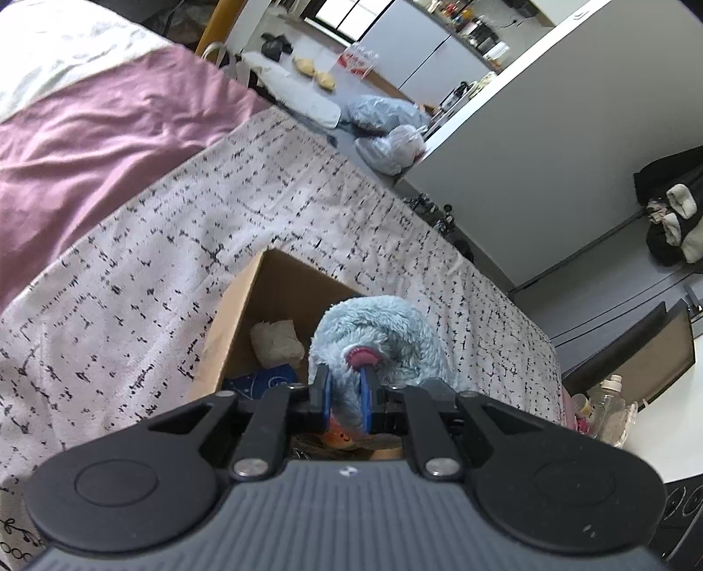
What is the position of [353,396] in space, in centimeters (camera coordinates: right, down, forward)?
(0.3, 4.3, 13.1)

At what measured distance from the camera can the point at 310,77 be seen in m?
1.653

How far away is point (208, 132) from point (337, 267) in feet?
0.901

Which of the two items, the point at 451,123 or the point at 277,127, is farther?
the point at 451,123

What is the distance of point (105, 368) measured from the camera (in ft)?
0.657

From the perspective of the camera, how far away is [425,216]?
4.642 feet

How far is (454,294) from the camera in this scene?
0.540 m

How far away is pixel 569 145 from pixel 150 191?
5.024 feet

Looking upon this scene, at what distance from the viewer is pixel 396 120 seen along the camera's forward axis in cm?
143.5

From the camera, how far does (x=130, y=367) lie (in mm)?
214

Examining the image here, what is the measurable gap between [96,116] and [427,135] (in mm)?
1504

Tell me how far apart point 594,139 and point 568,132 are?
0.447 ft

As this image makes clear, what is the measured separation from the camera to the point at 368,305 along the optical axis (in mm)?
153

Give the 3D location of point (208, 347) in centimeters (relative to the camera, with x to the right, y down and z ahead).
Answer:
(-10.5, 4.1, 23.0)

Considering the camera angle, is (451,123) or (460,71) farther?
(460,71)

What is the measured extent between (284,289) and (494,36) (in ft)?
9.167

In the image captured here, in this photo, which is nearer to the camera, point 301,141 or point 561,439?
point 561,439

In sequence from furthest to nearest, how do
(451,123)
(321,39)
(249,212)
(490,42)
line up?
(321,39), (490,42), (451,123), (249,212)

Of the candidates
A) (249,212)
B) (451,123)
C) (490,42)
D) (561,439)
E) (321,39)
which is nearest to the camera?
(561,439)

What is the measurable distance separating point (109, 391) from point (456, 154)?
1.502m

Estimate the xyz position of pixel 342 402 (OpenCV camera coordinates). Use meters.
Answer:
(-0.002, 0.045, 0.132)

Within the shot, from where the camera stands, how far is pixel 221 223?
344mm

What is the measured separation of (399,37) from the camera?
1866 mm
